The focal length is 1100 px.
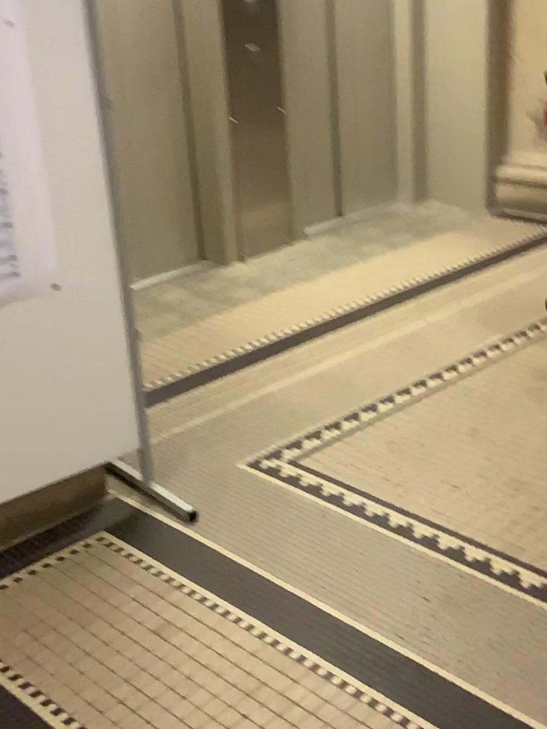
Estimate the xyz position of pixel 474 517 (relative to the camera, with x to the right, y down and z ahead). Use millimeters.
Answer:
(513, 389, 2810)

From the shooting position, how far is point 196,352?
13.1ft

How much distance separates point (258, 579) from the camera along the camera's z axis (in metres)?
2.62

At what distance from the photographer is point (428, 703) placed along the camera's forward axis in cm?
218

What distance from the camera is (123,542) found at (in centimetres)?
281

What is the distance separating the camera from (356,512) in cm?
287

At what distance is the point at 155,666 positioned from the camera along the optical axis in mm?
2336

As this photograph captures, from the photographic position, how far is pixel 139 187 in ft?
15.5

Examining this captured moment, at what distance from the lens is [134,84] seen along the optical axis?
4551 mm

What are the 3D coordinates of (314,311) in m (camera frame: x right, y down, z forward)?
(0.16, -0.21, 4.34)

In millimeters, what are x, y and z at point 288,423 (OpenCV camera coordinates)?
(48, 183, 3386)

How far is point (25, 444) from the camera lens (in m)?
2.75
